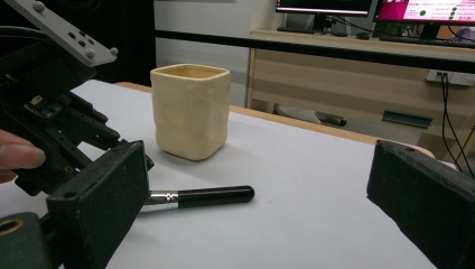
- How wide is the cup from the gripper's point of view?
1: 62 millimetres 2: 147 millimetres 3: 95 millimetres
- 3: 95 millimetres
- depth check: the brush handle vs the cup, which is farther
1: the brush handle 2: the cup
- 2: the cup
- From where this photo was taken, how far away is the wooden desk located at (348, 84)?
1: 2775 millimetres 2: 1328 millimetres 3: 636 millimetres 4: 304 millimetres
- 2: 1328 millimetres
